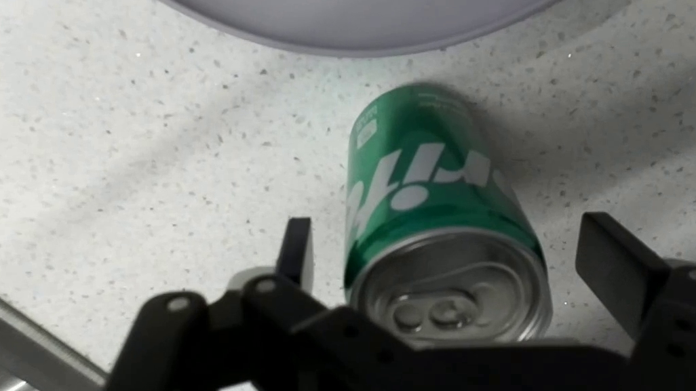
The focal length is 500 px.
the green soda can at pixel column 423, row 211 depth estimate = 134mm
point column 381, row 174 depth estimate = 157mm
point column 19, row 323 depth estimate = 275mm
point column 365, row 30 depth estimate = 190mm
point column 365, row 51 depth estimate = 187mm
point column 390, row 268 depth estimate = 135mm
